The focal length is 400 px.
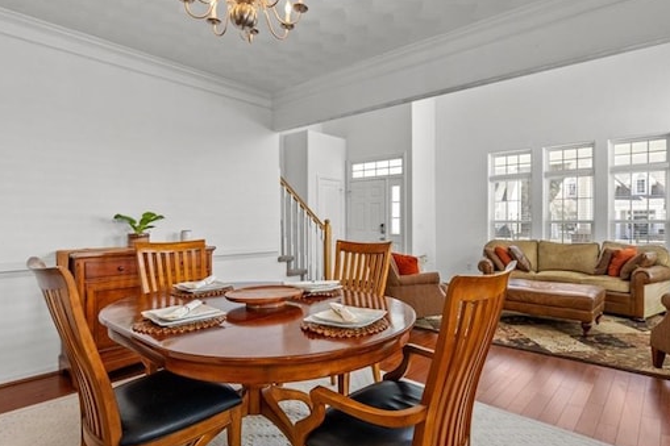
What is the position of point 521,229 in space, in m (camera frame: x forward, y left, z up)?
(6.66, -3.21, -0.11)

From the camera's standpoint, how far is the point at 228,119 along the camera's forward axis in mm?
4443

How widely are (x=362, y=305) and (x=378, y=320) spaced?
1.04 feet

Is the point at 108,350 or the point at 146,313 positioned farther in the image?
the point at 108,350

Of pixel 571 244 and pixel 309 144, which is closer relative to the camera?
pixel 571 244

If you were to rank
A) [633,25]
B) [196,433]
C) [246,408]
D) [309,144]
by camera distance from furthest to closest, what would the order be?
1. [309,144]
2. [633,25]
3. [246,408]
4. [196,433]

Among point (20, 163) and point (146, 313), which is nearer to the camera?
point (146, 313)

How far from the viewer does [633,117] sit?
5.46 metres

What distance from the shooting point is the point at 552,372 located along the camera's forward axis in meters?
3.02

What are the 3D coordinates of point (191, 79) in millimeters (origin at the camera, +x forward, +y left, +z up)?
(4101, 1405, 1416)

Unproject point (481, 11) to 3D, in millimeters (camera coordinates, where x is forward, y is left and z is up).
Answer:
(2835, -1052, 1517)

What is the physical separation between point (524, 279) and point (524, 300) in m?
1.09

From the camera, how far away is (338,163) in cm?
786

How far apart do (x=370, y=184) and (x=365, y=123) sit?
1210mm

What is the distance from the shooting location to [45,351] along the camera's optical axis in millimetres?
3269

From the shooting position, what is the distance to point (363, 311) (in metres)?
1.63

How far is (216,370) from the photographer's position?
50.5 inches

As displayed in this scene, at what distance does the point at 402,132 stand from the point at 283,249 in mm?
3392

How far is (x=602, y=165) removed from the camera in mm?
5753

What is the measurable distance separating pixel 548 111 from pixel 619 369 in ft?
14.8

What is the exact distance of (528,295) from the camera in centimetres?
437

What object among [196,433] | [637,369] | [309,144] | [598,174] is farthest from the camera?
[309,144]

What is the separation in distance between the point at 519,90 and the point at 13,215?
6.76m
